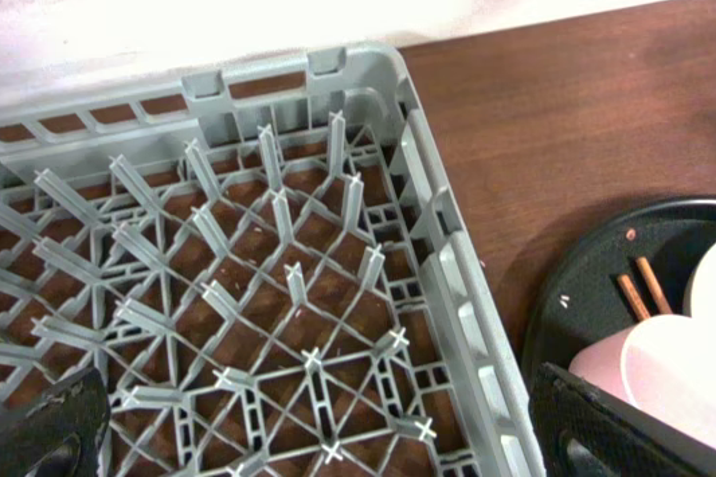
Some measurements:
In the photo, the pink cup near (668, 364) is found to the right of the gripper.
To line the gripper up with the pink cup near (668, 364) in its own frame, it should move 209 millimetres to the right and 112 millimetres down.
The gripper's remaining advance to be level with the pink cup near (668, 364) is 129 millimetres.
